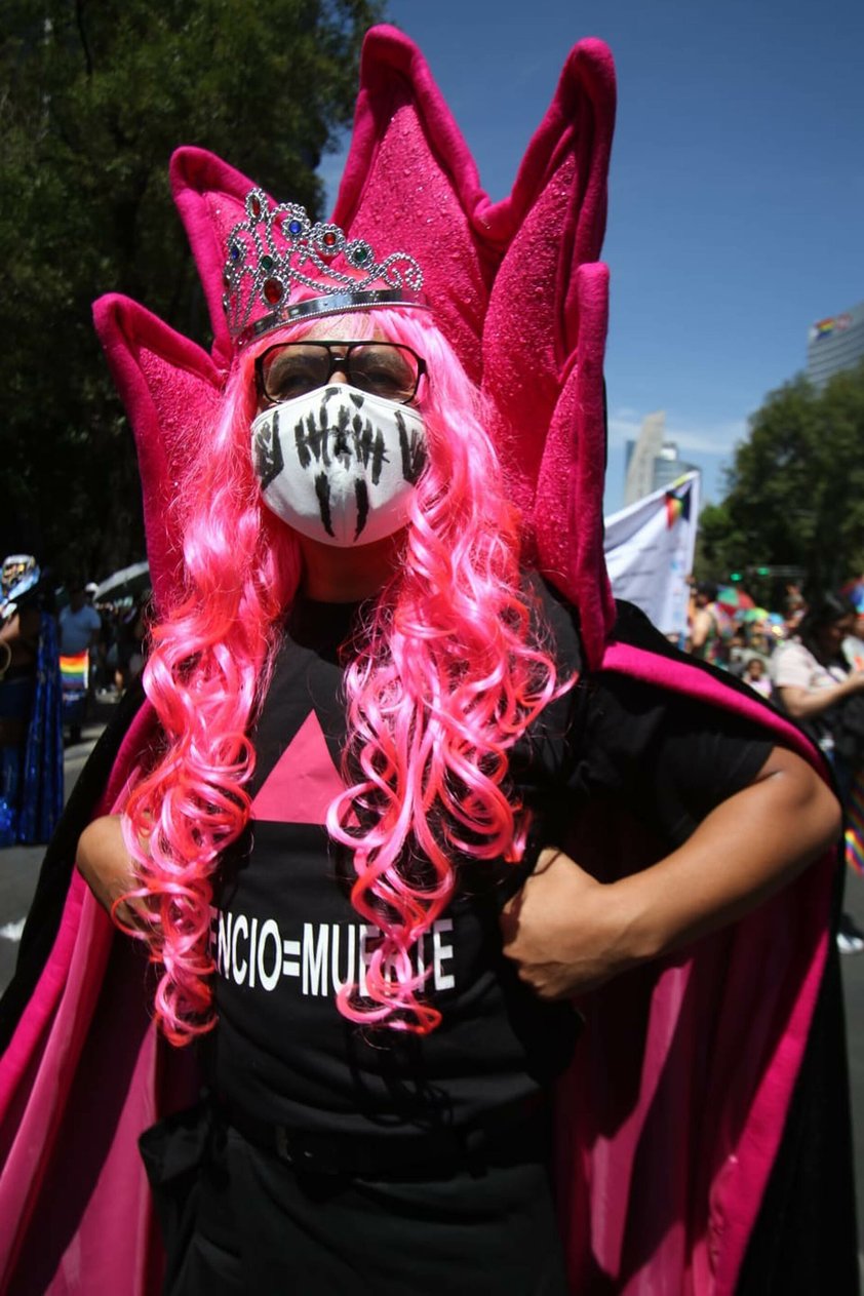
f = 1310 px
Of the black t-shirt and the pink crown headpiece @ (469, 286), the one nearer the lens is the black t-shirt.
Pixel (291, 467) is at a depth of 43.9 inches.
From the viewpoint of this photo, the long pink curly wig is 43.2 inches away.
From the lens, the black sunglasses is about 45.0 inches away.
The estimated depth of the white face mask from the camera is 43.1 inches.
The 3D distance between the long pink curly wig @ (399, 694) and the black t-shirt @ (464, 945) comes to 8.3 inches.
